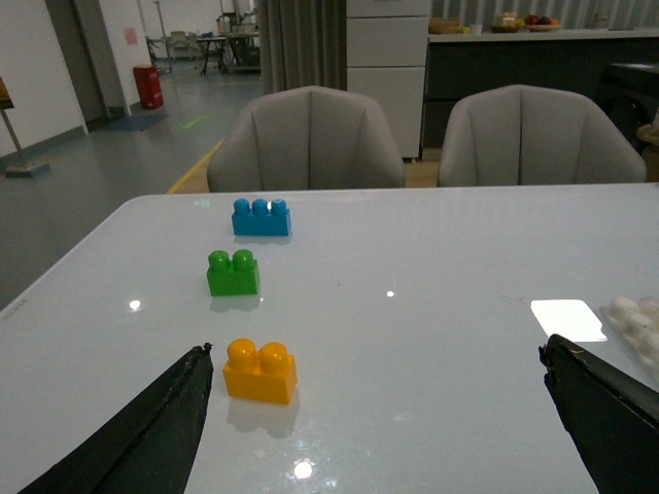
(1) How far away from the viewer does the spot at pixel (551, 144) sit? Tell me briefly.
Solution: About 1002 mm.
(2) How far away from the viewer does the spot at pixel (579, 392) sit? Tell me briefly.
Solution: About 86 mm.
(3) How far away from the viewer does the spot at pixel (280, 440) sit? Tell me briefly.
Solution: About 366 mm.
